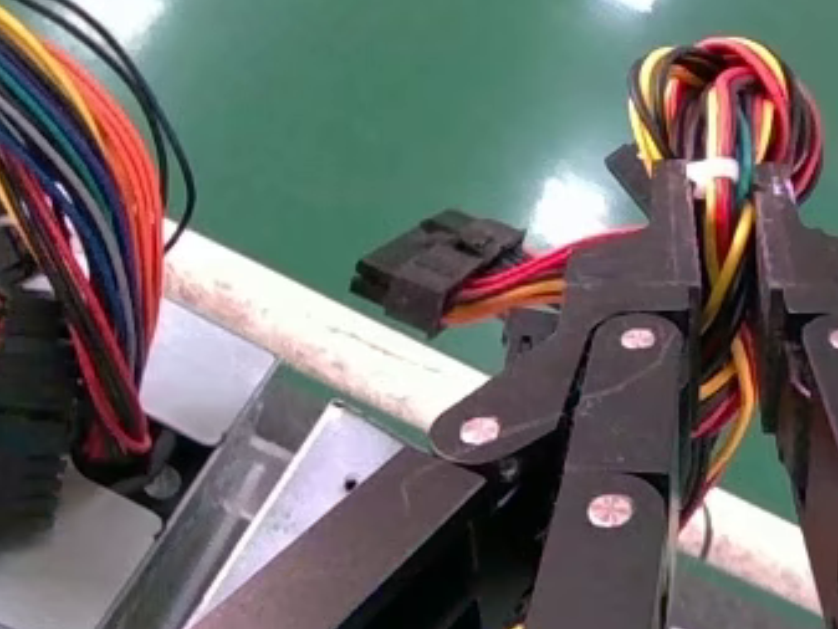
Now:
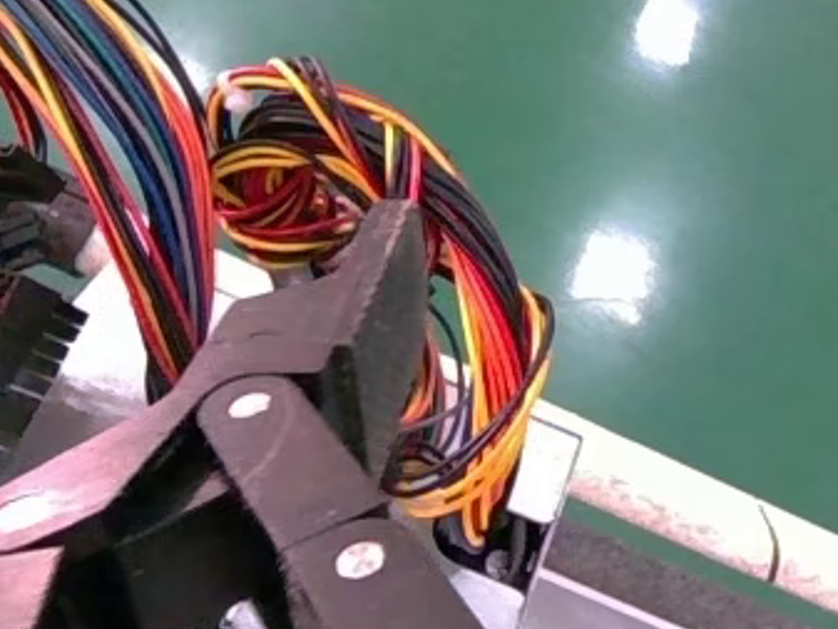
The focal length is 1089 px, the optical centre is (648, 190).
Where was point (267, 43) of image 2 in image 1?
out of view
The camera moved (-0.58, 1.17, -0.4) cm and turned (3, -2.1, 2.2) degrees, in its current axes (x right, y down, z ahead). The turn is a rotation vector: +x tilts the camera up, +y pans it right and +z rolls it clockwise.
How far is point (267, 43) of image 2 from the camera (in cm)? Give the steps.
Same point in image 1: out of view, so can't triangulate
Depth by eye: about 167.8 cm
